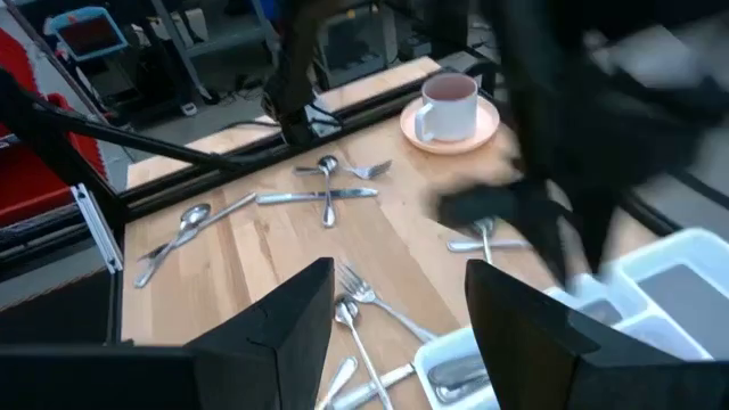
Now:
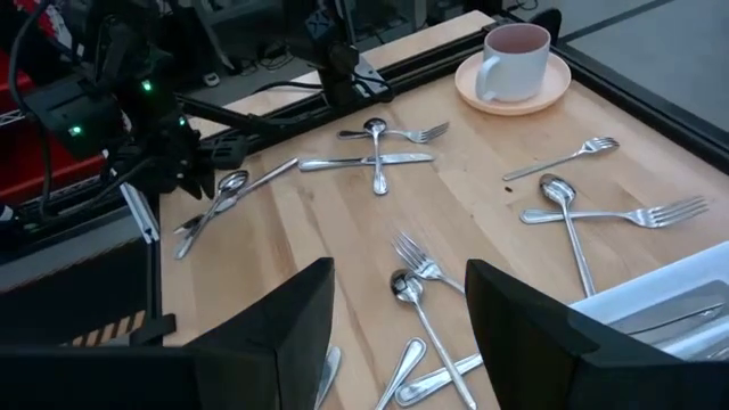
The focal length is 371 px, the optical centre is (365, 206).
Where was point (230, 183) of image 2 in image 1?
[193, 216]
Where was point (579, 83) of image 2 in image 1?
[505, 125]
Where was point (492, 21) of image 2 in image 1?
[438, 67]
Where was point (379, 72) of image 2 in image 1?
[336, 113]
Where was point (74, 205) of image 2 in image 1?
[41, 238]
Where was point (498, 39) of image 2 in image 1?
[432, 88]
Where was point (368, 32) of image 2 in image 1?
[341, 67]
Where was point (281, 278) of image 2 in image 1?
[235, 306]
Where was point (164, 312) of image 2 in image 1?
[123, 338]
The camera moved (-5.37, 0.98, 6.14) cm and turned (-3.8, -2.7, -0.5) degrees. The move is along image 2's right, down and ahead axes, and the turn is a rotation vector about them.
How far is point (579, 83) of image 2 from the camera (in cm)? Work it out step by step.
Same point in image 1: (505, 125)
Lens distortion: small
Corrected for the turn = (505, 125) rotated by (3.8, 2.7, 0.5) degrees = (529, 98)
Disparity in x = 529 - 579 = -50 px
Pixels from centre = 529 - 365 = 164 px
Depth = (focal length * move right - pixels from centre * move ahead) / disparity = (371 * (-5.37) - 164 * 6.14) / (-50) = (-1992.27 - 1006.96) / (-50) = -2999.23 / (-50) = 60.0 cm
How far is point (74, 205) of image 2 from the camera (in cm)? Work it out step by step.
Same point in image 1: (41, 238)
Lens distortion: small
Corrected for the turn = (41, 238) rotated by (3.8, 2.7, 0.5) degrees = (71, 210)
Disparity in y = 210 - 205 = 5 px, too small to triangulate
Estimated depth: about 63.7 cm
